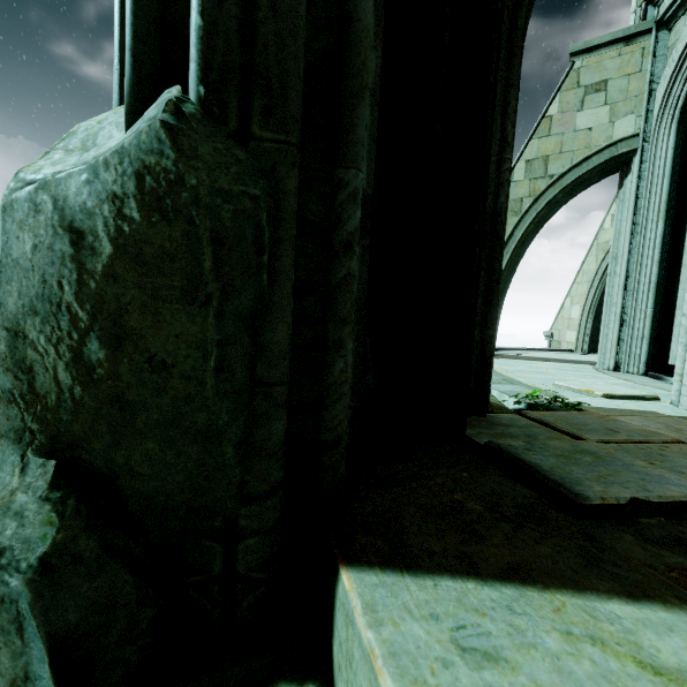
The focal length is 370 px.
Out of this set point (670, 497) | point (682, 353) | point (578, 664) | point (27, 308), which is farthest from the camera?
point (682, 353)

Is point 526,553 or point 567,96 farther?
point 567,96

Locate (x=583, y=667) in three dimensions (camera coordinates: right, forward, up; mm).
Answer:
(441, 680, -597)

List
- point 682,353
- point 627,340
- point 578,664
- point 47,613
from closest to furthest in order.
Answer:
point 578,664
point 47,613
point 682,353
point 627,340

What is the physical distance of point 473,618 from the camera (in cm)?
78

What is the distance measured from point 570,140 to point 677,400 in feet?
20.0

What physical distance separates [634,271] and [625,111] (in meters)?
3.11

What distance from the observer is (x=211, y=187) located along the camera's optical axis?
886 mm

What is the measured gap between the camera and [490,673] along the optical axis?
660 mm

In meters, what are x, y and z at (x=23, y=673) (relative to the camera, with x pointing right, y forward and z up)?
(-0.73, 0.82, -0.75)

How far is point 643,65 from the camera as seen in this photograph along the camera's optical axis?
7.09 metres

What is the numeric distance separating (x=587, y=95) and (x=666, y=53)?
1.23m

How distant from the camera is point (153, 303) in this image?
930mm

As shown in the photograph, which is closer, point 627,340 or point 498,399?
point 498,399

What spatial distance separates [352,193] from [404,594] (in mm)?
1118

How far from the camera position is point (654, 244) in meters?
6.94

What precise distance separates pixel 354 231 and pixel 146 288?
643 mm

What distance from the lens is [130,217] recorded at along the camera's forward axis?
35.8 inches

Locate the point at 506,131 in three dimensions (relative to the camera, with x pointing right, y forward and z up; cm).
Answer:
(130, 299, 169)

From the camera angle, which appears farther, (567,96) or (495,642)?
(567,96)

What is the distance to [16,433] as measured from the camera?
0.99m

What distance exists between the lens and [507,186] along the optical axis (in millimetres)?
3031

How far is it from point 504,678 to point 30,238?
1.45m
